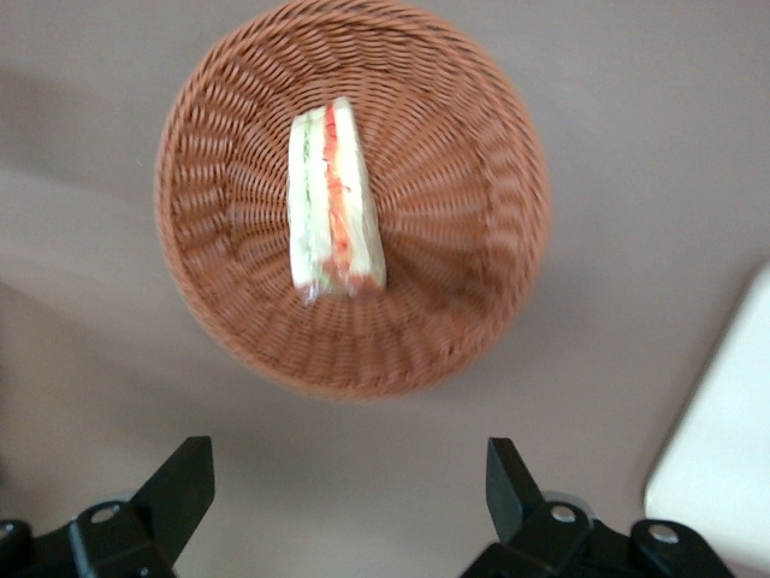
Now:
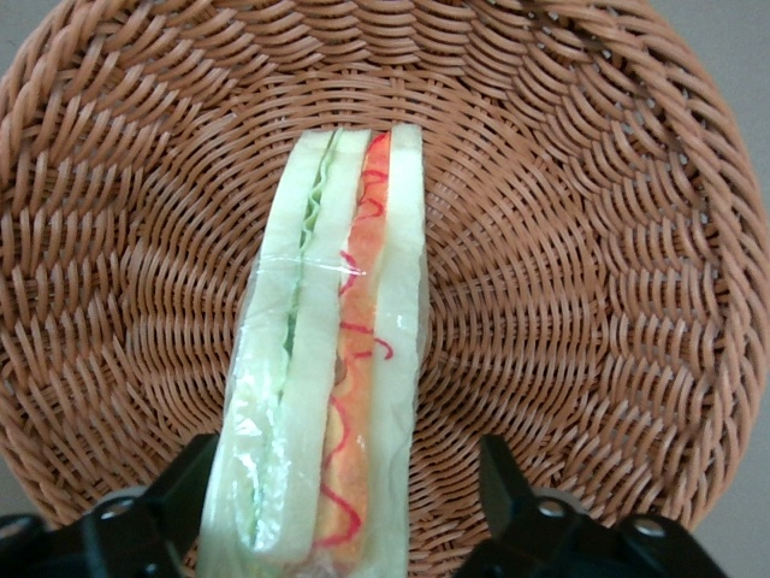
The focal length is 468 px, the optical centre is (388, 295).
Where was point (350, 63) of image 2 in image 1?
[308, 76]
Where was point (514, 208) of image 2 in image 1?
[411, 123]
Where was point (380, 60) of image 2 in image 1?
[322, 70]
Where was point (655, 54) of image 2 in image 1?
[432, 29]
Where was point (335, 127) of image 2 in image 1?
[309, 110]
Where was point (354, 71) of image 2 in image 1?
[311, 80]
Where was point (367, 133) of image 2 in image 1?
[324, 107]
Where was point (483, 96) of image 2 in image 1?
[377, 71]
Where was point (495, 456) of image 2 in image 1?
on the gripper
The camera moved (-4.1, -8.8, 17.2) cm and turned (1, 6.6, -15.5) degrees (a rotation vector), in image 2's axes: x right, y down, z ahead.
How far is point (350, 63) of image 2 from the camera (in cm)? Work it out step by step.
Match in image 1: (308, 76)
Lens distortion: small
Without the rotation = (308, 76) rotated by (-1, -6.6, 15.5) degrees = (315, 61)
Disparity in x = 315 - 350 = -35 px
Pixels from centre = 315 - 388 = -73 px
Depth = (focal length · move right - pixels from centre · move ahead) / disparity = (468 · (-4.1) - (-73) · 17.2) / (-35) = (-1918.8 - (-1255.6)) / (-35) = -663.2 / (-35) = 18.9 cm
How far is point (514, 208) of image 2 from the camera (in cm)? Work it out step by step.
Match in image 1: (411, 123)
Lens distortion: small
Without the rotation = (411, 123) rotated by (-1, -6.6, 15.5) degrees = (401, 138)
Disparity in x = 401 - 514 = -113 px
Pixels from centre = 401 - 388 = 13 px
Depth = (focal length · move right - pixels from centre · move ahead) / disparity = (468 · (-4.1) - 13 · 17.2) / (-113) = (-1918.8 - 223.6) / (-113) = -2142.4 / (-113) = 19.0 cm
